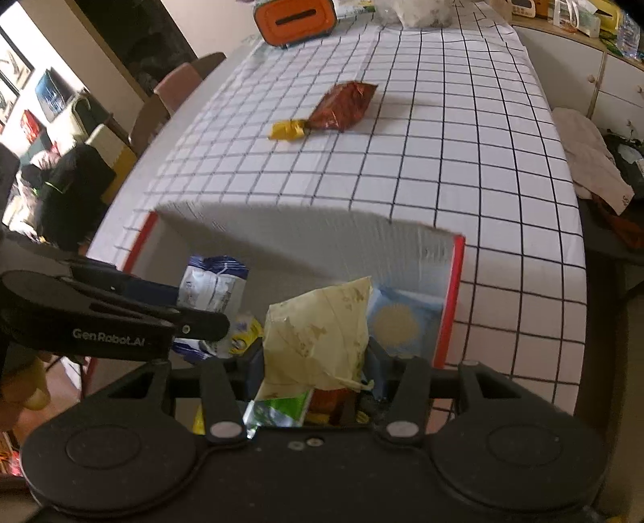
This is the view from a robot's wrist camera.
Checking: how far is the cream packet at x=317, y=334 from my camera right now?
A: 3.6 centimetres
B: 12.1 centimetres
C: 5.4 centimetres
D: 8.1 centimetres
B: 12.1 centimetres
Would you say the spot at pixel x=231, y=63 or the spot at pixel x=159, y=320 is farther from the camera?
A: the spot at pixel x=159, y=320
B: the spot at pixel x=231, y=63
B: the spot at pixel x=231, y=63
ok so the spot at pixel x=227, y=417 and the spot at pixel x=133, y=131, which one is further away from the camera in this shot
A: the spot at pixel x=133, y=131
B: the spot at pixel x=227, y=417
A: the spot at pixel x=133, y=131
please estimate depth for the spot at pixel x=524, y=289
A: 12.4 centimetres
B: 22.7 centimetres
B: 22.7 centimetres
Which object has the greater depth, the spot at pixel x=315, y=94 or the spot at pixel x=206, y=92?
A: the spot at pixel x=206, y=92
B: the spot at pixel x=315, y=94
A: the spot at pixel x=206, y=92
